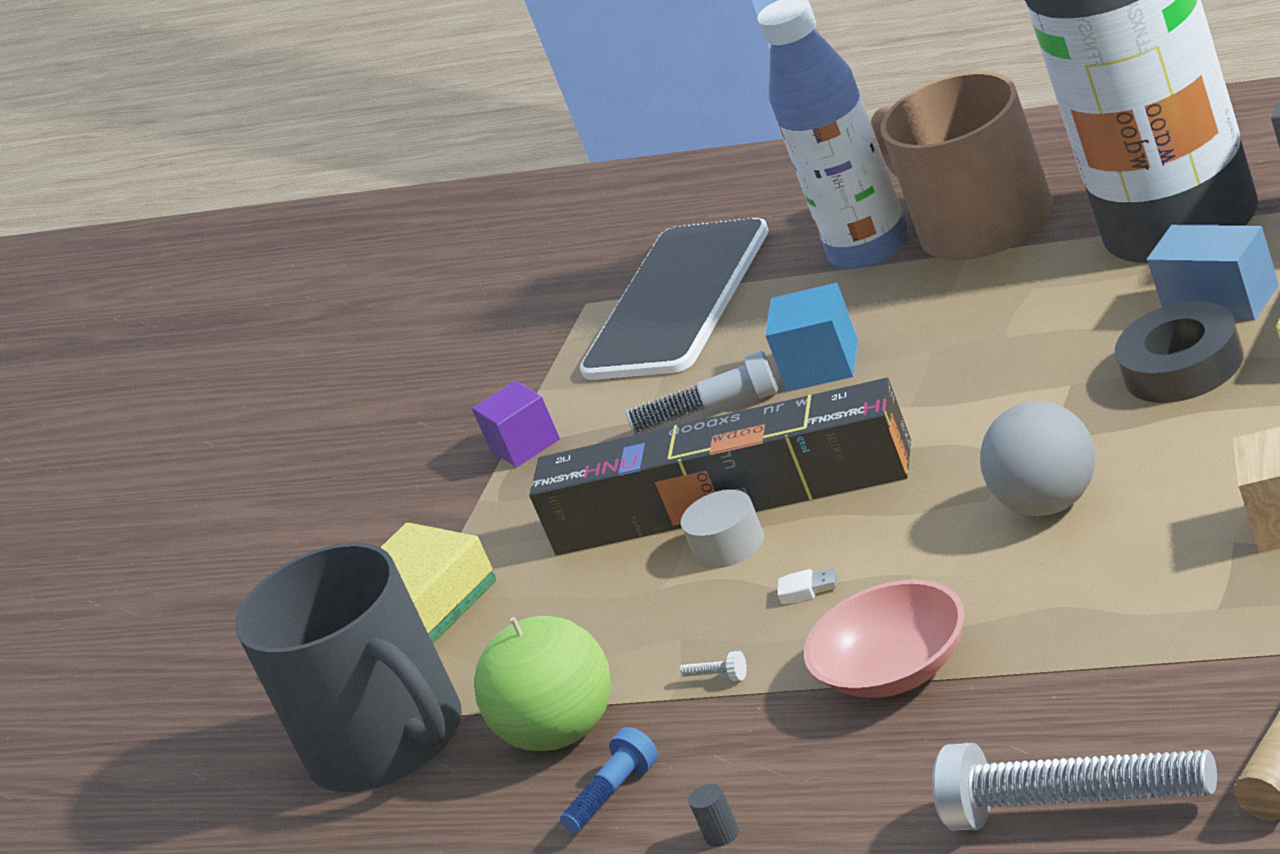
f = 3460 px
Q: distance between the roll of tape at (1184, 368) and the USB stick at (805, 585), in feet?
0.7 feet
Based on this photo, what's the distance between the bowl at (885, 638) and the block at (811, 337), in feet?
0.8 feet
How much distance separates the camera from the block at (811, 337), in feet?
6.2 feet
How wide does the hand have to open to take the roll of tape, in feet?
0.2 feet
